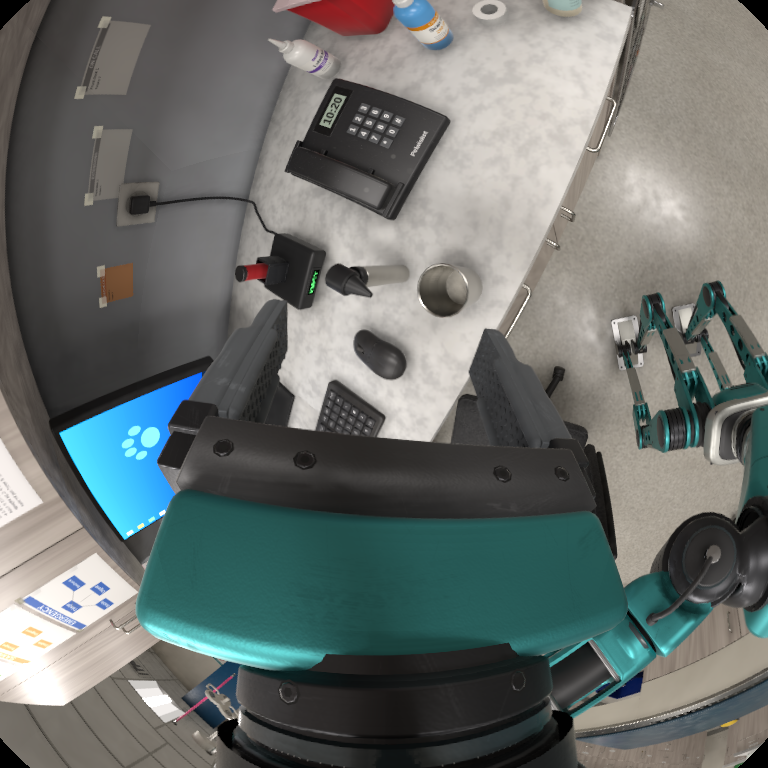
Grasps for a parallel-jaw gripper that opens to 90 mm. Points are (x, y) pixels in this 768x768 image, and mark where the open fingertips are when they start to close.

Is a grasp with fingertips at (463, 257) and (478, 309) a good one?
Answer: No

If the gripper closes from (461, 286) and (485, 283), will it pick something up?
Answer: Yes

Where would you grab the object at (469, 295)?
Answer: [[461, 287], [486, 284]]

